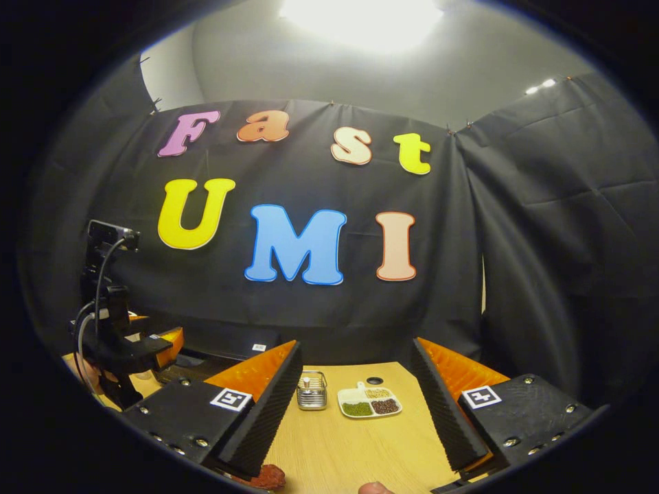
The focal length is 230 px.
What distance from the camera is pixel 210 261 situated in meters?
0.705

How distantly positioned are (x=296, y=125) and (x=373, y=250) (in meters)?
0.711

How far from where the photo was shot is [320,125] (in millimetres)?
871

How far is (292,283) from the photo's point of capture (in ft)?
2.386

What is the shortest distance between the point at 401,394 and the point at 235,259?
0.705m

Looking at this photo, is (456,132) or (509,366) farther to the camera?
(456,132)

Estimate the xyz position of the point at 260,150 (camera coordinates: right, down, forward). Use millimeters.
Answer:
(-294, -447, 801)

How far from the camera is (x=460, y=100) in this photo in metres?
1.029

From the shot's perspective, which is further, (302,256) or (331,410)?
(302,256)

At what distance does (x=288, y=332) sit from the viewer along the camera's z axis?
27.35 inches

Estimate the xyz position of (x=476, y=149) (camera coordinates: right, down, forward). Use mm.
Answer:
(714, -563, 819)

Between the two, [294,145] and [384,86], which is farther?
[384,86]

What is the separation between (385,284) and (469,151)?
88.2cm

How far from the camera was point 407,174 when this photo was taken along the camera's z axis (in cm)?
87.2

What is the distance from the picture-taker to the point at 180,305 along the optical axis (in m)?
0.662

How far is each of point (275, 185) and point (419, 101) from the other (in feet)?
3.808

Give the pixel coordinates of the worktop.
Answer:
[352, 445]

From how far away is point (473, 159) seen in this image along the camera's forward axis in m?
0.835
